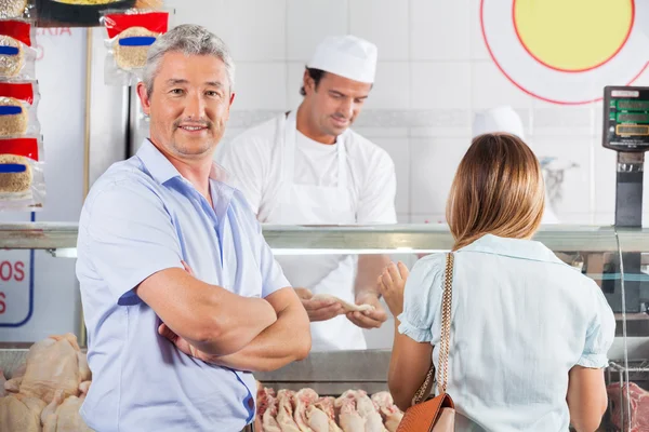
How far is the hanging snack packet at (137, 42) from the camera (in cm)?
284.0
